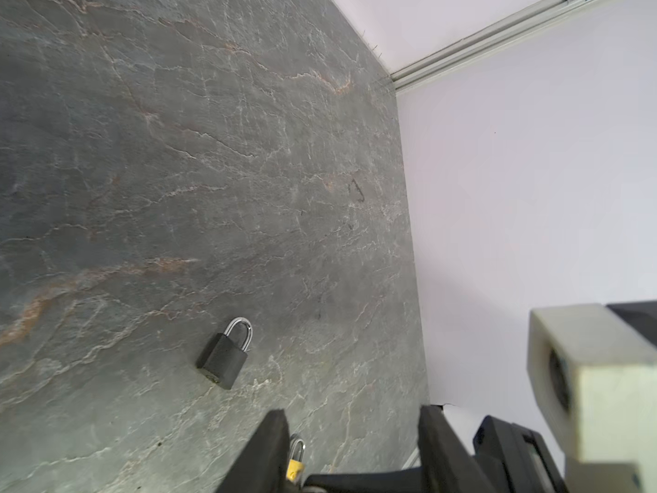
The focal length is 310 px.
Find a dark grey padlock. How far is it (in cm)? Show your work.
Location: (223, 357)
Endpoints: (210, 379), (245, 318)
Apparent size = √((245 - 210)² + (379 - 318)²) = 70 px
Actual size ≈ 5.5 cm
Depth = focal length × actual size / apparent size = 310 × 5.5 / 70 = 24.4 cm
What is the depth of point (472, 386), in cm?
64.9
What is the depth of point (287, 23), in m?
0.39
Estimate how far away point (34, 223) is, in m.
0.17
